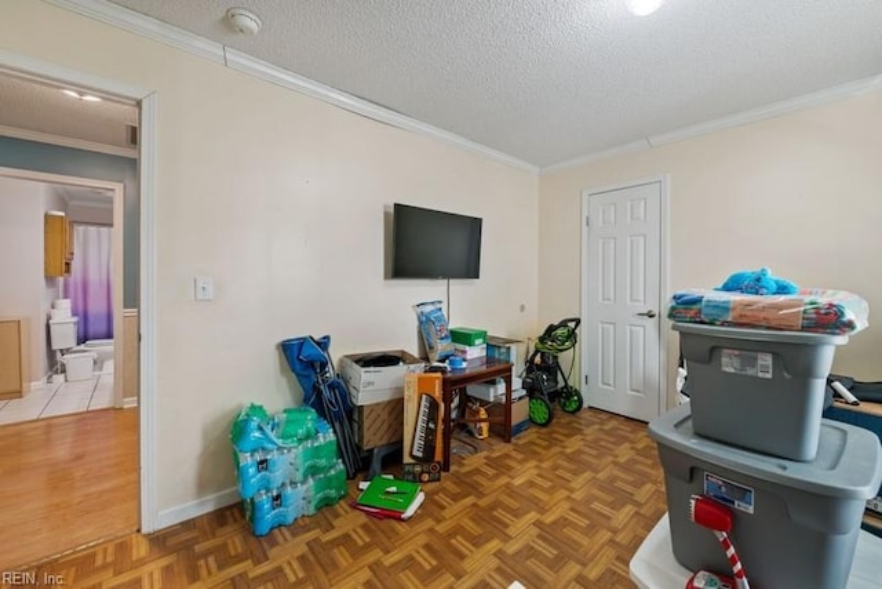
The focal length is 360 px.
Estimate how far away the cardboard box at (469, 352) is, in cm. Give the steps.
Edge pixels: (453, 351), (486, 351)
Physical size ~ 26.2 cm
Size in pixels = 486 - 453 = 33 px
Depth = focal length * physical size / size in pixels = 360 * 26.2 / 33 = 285.8 cm
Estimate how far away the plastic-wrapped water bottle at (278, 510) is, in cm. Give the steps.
Edge pixels: (248, 510), (302, 510)
Physical size ~ 27.8 cm
Size in pixels = 302 - 248 = 54 px
Depth = focal length * physical size / size in pixels = 360 * 27.8 / 54 = 185.3 cm
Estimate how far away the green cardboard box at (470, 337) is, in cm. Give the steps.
Edge pixels: (449, 335), (487, 338)
Physical size ~ 30.5 cm
Size in pixels = sqrt((487 - 449)**2 + (338 - 335)**2) = 38 px
Depth = focal length * physical size / size in pixels = 360 * 30.5 / 38 = 288.9 cm
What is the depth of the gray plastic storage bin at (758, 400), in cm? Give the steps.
Edge pixels: (679, 342), (846, 342)
Physical size ~ 35.8 cm
Size in pixels = 846 - 679 = 167 px
Depth = focal length * physical size / size in pixels = 360 * 35.8 / 167 = 77.2 cm
